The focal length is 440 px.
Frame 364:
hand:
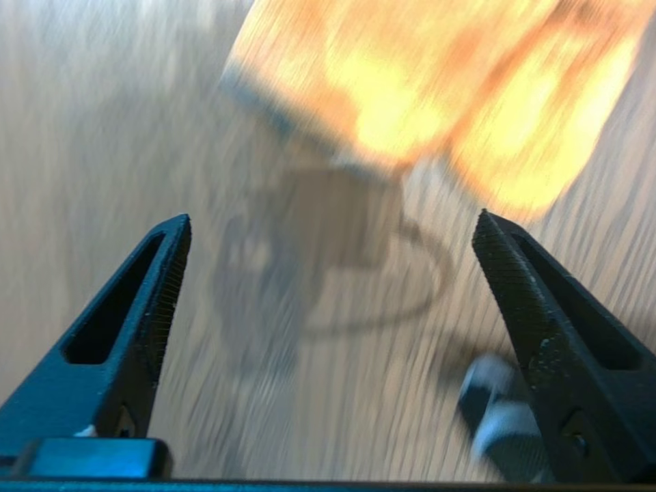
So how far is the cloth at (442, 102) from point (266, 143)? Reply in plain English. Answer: Approximately 3.4 inches.
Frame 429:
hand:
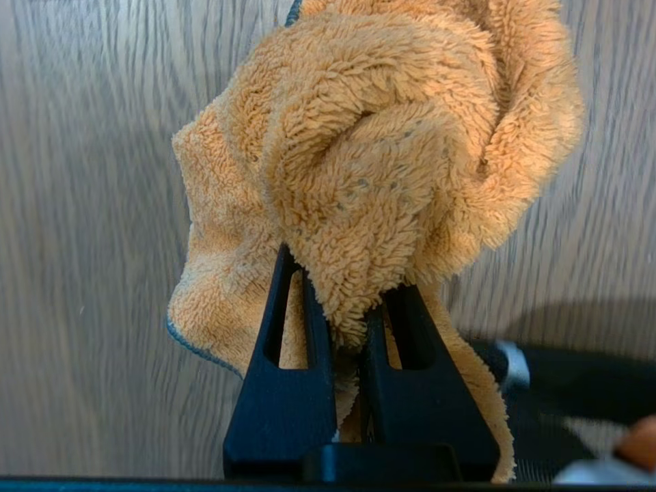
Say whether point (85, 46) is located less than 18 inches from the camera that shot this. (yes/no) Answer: yes
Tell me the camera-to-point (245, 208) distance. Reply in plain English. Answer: The camera is 5.0 inches from point (245, 208).
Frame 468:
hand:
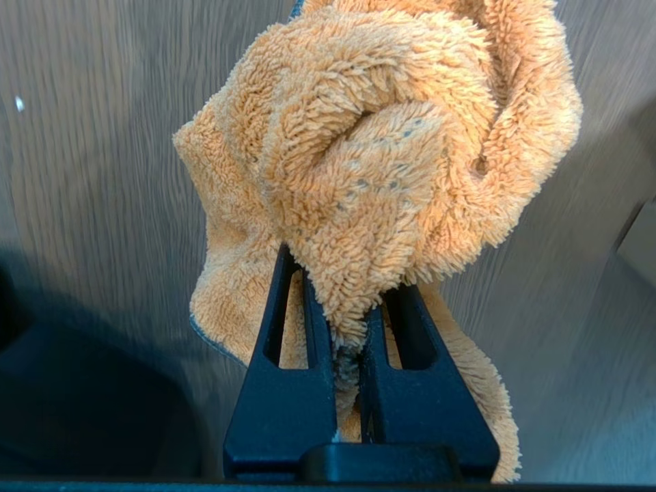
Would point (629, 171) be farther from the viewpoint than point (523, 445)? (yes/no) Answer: no
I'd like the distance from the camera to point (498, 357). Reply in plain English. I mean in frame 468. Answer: The depth is 21.9 inches.
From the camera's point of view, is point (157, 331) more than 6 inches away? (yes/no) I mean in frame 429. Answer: yes
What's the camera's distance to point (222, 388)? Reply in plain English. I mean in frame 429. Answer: Approximately 11.2 inches.
